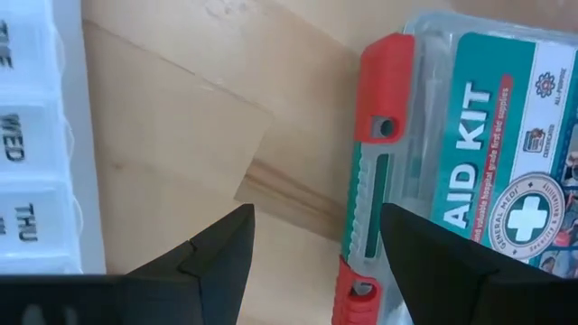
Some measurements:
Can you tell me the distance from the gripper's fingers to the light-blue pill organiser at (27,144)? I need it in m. 0.097 m.
